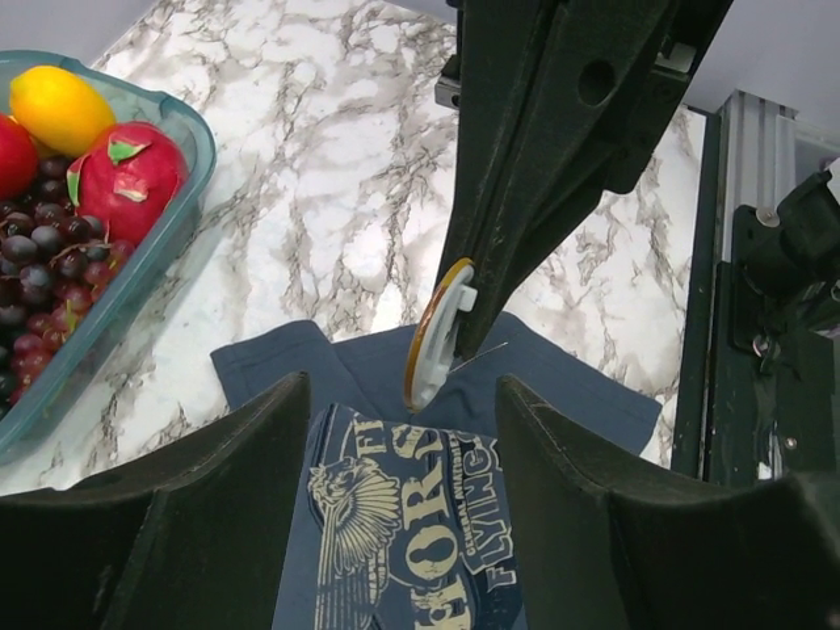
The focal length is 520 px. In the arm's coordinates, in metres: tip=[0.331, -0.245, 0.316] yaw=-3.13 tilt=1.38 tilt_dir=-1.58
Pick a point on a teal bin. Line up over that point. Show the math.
Teal bin: at (50, 397)
Going straight down, the gripper lands at: (401, 386)
Gap right in the image ≈ -0.220 m
Gap up in the image ≈ 0.063 m (measured parallel to the ground, though from here the point appears below the landing spot)
Image right, in the arm's axes = (cos(yaw), sin(yaw)) = (cos(-3.13), sin(-3.13)) = (-1.000, -0.012)
Image up, in the arm's axes = (-sin(yaw), cos(yaw)) = (0.012, -1.000)
Move = gap right · image right + gap up · image up = -0.220 · (-1.000, -0.012) + 0.063 · (0.012, -1.000) = (0.221, -0.060) m
Target = tip + move = (0.331, -0.245) + (0.221, -0.060) = (0.552, -0.305) m
Length of the move = √(0.221² + (-0.060)²) = 0.229 m
Lined up already (within 0.02 m)? 0.229 ≥ 0.02, so no
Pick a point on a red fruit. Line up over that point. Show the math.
Red fruit: at (124, 183)
Going straight down, the gripper lands at: (401, 386)
Gap right in the image ≈ -0.212 m
Gap up in the image ≈ 0.235 m
Image right, in the arm's axes = (cos(yaw), sin(yaw)) = (cos(-3.13), sin(-3.13)) = (-1.000, -0.012)
Image up, in the arm's axes = (-sin(yaw), cos(yaw)) = (0.012, -1.000)
Move = gap right · image right + gap up · image up = -0.212 · (-1.000, -0.012) + 0.235 · (0.012, -1.000) = (0.215, -0.232) m
Target = tip + move = (0.331, -0.245) + (0.215, -0.232) = (0.546, -0.477) m
Length of the move = √(0.215² + (-0.232)²) = 0.316 m
Lined up already (within 0.02 m)? 0.316 ≥ 0.02, so no
